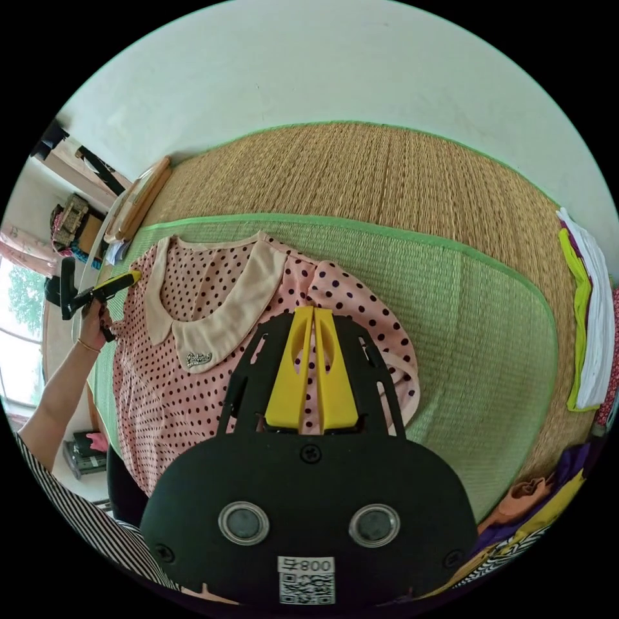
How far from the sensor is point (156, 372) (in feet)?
0.761

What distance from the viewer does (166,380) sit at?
22.1cm

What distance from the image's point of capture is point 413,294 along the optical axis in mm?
156

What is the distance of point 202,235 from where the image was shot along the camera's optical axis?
0.256 metres

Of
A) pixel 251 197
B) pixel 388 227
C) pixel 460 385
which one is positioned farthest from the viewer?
pixel 251 197

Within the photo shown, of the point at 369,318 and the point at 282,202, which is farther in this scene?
the point at 282,202

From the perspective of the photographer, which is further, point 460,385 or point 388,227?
point 388,227

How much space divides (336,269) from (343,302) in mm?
34

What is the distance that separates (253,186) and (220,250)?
12.0cm

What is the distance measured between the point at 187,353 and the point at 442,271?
1.055 feet

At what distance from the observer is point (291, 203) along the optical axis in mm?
214

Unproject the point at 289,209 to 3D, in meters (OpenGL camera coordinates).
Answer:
(-0.024, 0.136, -0.213)

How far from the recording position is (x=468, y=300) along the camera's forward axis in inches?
5.39

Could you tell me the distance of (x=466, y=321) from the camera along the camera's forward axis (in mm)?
135

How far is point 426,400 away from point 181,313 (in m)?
0.327

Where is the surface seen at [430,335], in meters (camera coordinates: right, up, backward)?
(0.115, -0.020, -0.145)

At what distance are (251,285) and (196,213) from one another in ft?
0.757

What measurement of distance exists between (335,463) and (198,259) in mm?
295

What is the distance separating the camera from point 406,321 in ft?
0.507

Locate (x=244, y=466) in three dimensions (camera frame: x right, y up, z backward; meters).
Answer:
(-0.019, -0.044, -0.039)

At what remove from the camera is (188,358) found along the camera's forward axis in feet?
0.693

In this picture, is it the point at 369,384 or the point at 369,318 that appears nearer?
the point at 369,384

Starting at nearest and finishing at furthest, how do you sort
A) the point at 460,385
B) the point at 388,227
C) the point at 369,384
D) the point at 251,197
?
1. the point at 369,384
2. the point at 460,385
3. the point at 388,227
4. the point at 251,197
